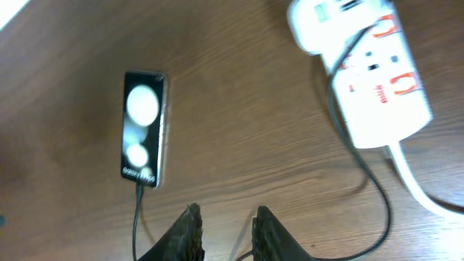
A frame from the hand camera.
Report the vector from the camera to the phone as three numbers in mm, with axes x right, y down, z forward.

[-116, -60, 326]

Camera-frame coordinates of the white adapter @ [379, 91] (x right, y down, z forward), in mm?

[136, -35, 213]

